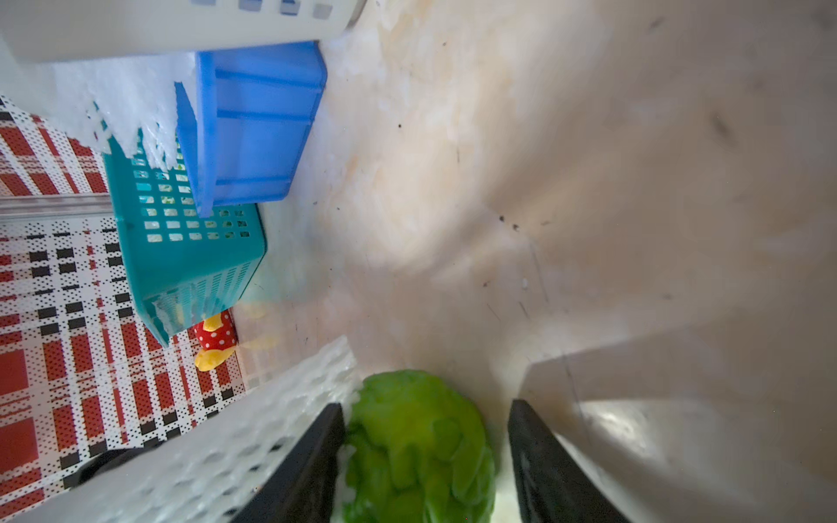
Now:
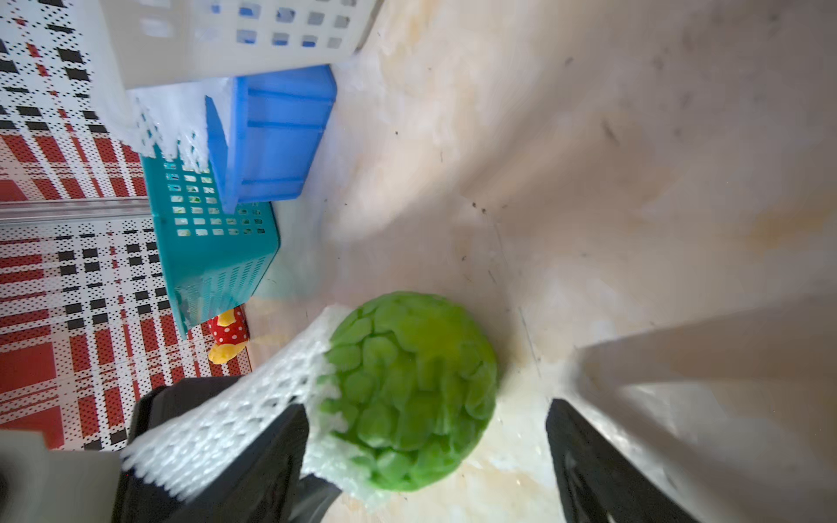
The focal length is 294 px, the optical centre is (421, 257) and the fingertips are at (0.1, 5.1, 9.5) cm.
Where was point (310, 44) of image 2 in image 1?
[291, 12]
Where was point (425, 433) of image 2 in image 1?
out of view
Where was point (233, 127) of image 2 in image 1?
[200, 117]
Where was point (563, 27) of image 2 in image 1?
out of view
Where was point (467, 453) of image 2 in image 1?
out of view
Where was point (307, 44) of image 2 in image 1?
[287, 11]
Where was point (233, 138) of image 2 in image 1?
[201, 130]
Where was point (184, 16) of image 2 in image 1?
out of view
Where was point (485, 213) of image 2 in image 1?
[518, 230]
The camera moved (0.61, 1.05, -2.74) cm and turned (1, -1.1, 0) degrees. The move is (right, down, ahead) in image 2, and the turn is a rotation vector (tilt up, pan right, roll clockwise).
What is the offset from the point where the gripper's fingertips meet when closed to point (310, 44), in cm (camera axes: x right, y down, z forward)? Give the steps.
In image 1: (291, 12)
Lens distortion: small, but non-square pixels can throw off triangulation
Estimated depth ≈ 14.2 cm
Right of the camera ≈ -5.4 cm
Down from the camera ≈ -9.6 cm
Offset = (right, down, depth) − fingertips = (-5.4, -9.6, 14.2) − (0.1, 5.1, 9.5) = (-5.5, -14.7, 4.7) cm
Between the fingers? no
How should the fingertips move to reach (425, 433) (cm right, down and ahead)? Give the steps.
In image 1: out of view, so can't triangulate
Estimated depth ≈ 9.9 cm
Right of the camera ≈ 0.1 cm
Down from the camera ≈ 5.5 cm
Offset = (right, down, depth) − fingertips = (0.1, 5.5, 9.9) − (0.1, 5.1, 9.5) = (0.0, 0.4, 0.4) cm
Between the fingers? yes
